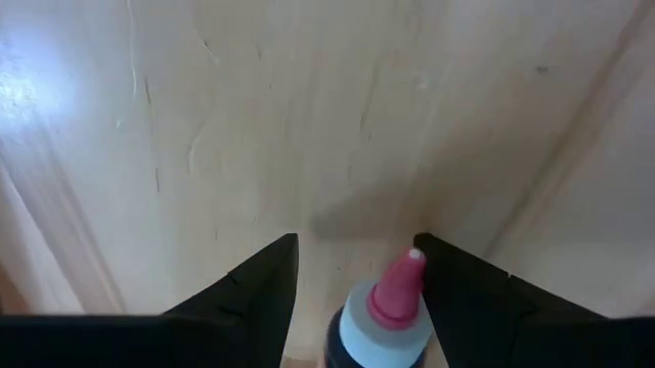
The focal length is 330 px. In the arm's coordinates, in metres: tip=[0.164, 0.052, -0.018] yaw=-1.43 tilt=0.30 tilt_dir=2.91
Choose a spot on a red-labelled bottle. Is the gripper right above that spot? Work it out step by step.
Red-labelled bottle: pixel (394, 326)
Spot straight below the gripper: (361, 244)
Offset right in the picture ≈ 0.012 m
Offset up in the picture ≈ -0.009 m
Picture right, in the arm's axes = (cos(yaw), sin(yaw)) = (cos(-1.43), sin(-1.43)) = (0.140, -0.990)
Picture up, in the arm's axes = (-sin(yaw), cos(yaw)) = (0.990, 0.140)
Move = offset right · picture right + offset up · picture up = 0.012 · (0.140, -0.990) + (-0.009) · (0.990, 0.140) = (-0.007, -0.013) m
Target = tip + move = (0.164, 0.052) + (-0.007, -0.013) = (0.157, 0.039) m
Length of the move = √((-0.007)² + (-0.013)²) = 0.015 m
Lined up (within 0.02 m)? 0.015 < 0.02, so yes
